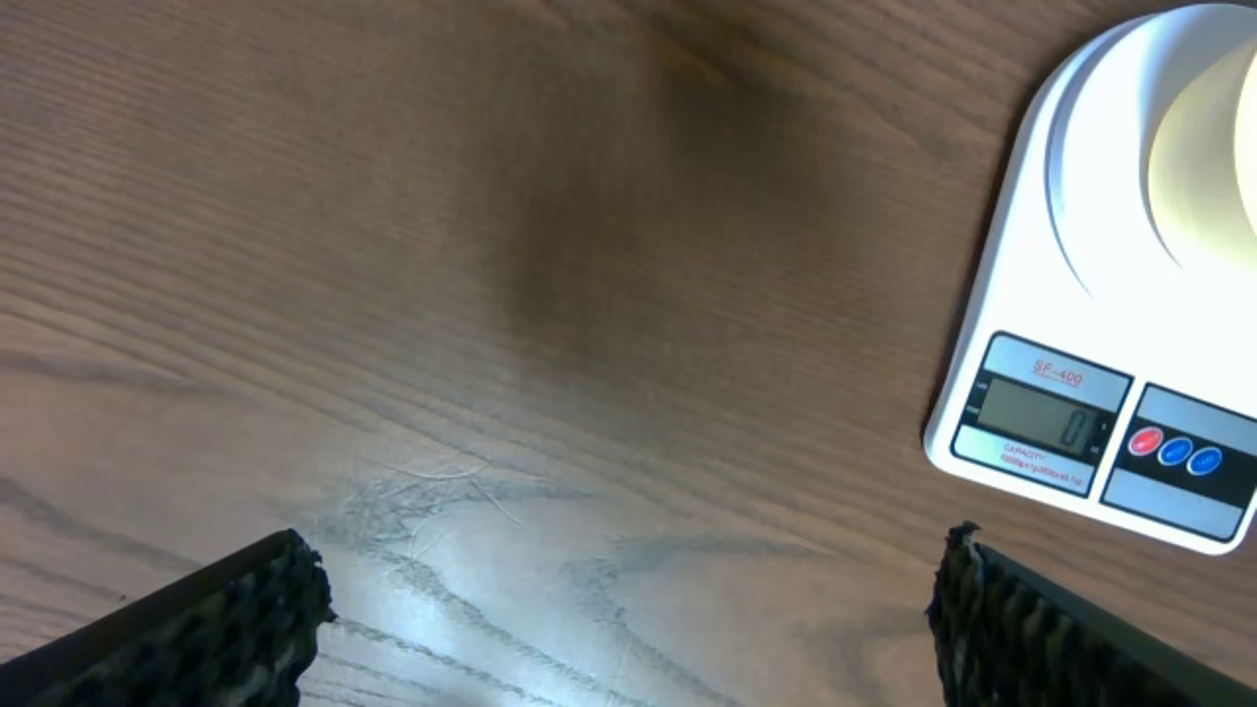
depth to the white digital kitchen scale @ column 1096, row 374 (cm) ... 26.3
